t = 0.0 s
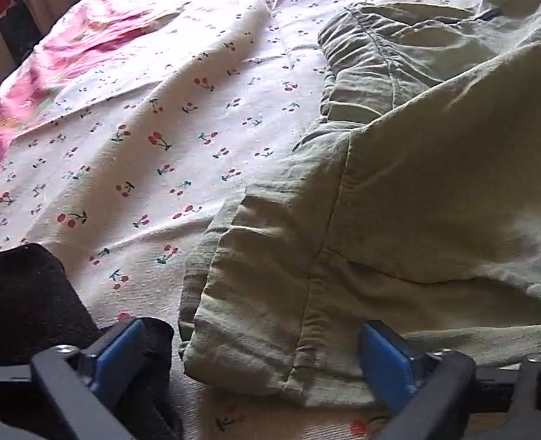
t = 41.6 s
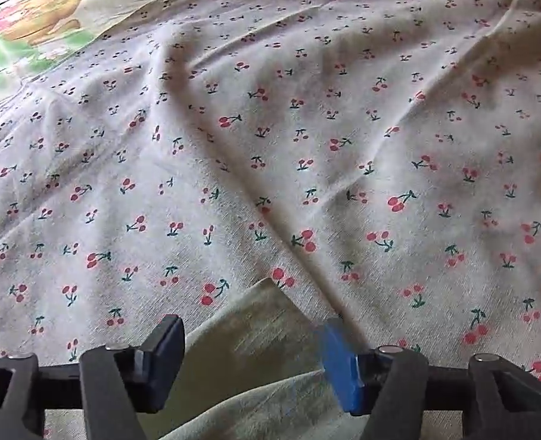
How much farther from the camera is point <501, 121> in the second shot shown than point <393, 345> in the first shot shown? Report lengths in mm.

184mm

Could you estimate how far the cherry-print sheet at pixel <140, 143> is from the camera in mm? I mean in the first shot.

~291mm

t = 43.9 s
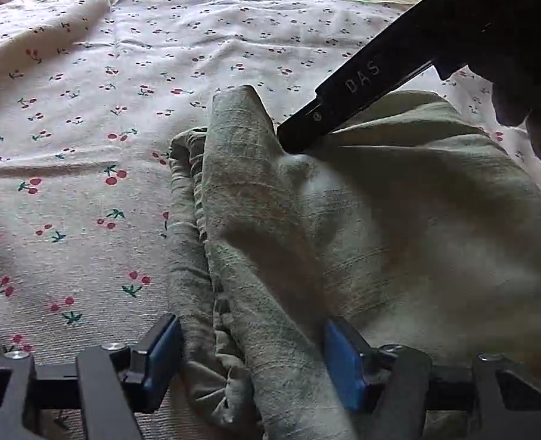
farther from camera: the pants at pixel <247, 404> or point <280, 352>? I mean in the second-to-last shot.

point <280, 352>

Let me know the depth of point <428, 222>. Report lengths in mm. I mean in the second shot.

~245mm

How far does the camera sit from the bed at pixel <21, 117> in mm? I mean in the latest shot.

~261mm

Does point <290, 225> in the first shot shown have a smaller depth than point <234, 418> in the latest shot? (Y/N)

N

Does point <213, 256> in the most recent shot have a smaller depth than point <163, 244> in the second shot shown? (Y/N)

Y

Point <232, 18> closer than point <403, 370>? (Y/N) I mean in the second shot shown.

N

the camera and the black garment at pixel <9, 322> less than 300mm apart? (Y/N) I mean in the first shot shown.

Y

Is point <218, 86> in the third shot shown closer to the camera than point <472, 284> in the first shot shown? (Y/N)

N

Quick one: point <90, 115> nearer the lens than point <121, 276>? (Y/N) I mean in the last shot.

N

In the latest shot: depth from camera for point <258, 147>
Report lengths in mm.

~194mm

